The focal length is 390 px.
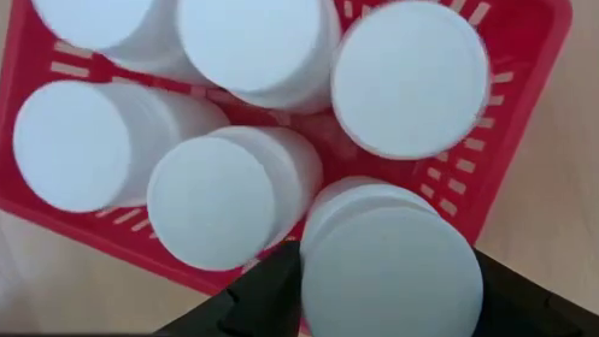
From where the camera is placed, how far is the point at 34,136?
11.4 cm

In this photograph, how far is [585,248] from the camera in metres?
0.150

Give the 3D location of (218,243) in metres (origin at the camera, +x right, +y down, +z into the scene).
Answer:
(-0.023, 0.021, 0.111)

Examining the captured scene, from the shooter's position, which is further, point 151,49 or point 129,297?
point 129,297

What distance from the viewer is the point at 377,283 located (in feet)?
0.250

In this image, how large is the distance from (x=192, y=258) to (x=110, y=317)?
0.139 m

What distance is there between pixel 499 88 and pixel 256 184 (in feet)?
0.267

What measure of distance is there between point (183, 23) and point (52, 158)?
0.054m

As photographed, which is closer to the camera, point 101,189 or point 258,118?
point 101,189

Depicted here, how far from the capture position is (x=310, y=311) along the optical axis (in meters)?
0.077

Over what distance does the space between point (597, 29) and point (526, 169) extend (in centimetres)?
5.9

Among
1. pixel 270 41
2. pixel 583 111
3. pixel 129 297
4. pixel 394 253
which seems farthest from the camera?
pixel 129 297

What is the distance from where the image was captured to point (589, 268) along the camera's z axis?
0.491 ft

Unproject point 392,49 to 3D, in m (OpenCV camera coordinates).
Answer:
(0.023, -0.029, 0.095)

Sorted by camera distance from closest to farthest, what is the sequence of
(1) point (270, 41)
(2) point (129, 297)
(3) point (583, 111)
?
(1) point (270, 41) < (3) point (583, 111) < (2) point (129, 297)

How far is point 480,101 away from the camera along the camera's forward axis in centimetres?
9.4

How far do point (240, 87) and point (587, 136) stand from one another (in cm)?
13.7

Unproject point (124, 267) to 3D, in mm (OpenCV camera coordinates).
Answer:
(-93, 53, 211)

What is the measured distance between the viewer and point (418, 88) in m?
0.095

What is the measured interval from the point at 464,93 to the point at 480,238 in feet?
0.297

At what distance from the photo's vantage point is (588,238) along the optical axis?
0.490ft

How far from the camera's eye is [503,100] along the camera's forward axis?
11.5 centimetres

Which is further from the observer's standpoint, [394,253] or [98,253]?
[98,253]
